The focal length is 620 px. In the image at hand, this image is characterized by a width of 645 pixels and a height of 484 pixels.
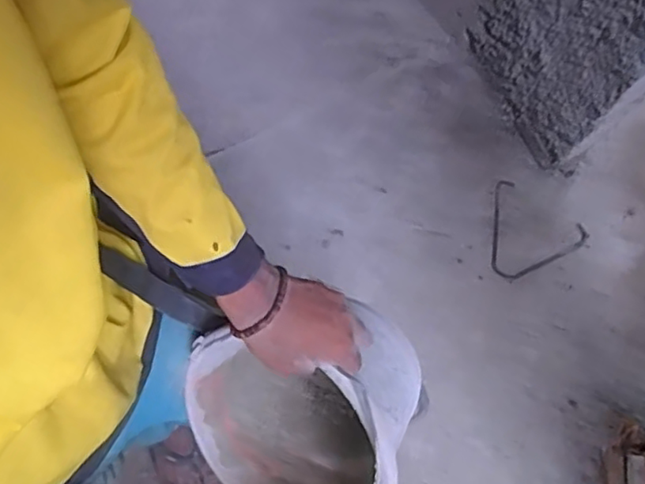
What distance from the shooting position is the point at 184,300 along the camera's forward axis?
573 mm

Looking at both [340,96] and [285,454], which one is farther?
[340,96]

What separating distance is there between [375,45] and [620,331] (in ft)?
2.840

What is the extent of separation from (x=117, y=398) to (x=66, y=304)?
0.142 m

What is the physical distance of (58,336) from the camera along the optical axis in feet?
1.167

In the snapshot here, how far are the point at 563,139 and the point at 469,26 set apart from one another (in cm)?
33.5

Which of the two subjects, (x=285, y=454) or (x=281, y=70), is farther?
(x=281, y=70)

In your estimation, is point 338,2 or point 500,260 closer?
point 500,260

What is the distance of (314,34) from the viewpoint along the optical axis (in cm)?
155.5

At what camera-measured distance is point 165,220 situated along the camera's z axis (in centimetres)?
41.5

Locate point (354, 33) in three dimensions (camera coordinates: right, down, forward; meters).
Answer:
(0.080, -0.523, 1.550)

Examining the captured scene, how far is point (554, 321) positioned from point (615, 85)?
0.491 m

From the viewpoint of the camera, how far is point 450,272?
133.5cm

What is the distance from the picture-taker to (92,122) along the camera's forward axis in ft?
1.224

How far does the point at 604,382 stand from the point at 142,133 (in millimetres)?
1163

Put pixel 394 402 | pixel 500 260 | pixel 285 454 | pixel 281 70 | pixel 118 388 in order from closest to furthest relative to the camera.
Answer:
pixel 118 388, pixel 394 402, pixel 285 454, pixel 500 260, pixel 281 70

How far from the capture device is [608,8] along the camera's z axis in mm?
1071

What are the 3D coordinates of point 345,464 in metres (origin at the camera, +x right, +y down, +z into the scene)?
(0.024, 0.241, 0.668)

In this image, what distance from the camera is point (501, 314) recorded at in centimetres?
131.2

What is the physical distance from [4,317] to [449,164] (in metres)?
1.202

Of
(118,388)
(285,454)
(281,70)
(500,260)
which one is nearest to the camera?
(118,388)

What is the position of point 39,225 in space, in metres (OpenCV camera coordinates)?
(-0.145, -0.008, 0.313)

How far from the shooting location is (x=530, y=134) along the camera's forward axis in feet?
4.569
